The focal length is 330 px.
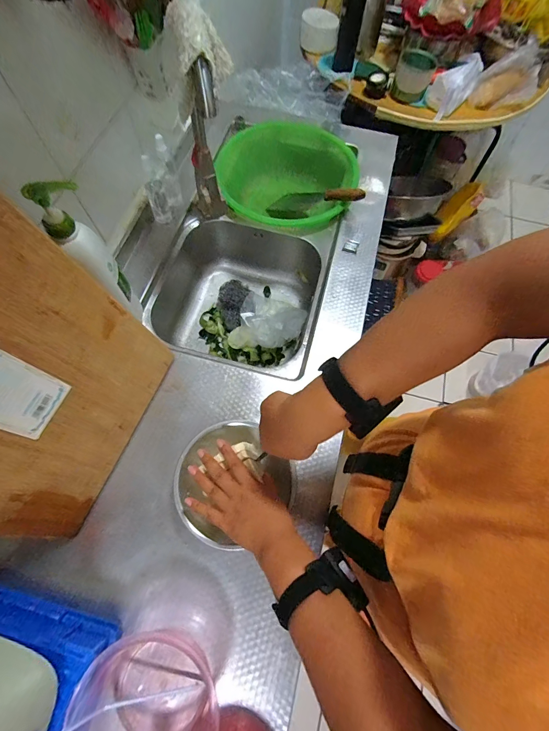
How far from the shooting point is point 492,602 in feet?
0.60

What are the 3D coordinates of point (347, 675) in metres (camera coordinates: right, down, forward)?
(0.062, 0.263, 0.276)

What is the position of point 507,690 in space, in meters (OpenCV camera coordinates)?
(0.116, 0.162, 0.162)

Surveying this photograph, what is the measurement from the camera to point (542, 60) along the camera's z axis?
878 millimetres

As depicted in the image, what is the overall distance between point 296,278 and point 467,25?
76.8 cm

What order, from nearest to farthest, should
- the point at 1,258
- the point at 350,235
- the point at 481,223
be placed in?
1. the point at 1,258
2. the point at 350,235
3. the point at 481,223

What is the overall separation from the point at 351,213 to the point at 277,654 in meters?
0.87

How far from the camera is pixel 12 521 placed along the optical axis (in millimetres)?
415

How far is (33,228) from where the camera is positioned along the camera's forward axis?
0.37 metres

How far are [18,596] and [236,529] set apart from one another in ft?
1.12

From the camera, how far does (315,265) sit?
0.85m

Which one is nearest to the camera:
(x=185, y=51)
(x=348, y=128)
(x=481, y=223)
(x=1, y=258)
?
(x=1, y=258)

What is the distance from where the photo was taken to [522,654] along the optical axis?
16.0 centimetres

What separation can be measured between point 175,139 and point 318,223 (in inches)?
15.30

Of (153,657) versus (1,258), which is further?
(153,657)

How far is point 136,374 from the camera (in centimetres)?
55.3

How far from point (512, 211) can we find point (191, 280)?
1731 millimetres

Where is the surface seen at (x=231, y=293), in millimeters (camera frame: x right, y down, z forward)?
(-113, -191, 866)

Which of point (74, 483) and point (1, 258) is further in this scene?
point (74, 483)

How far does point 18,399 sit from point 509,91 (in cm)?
134.6

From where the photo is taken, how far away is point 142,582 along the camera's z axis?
48.8cm

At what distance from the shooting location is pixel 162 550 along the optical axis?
0.51m

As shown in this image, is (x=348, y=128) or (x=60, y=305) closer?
(x=60, y=305)
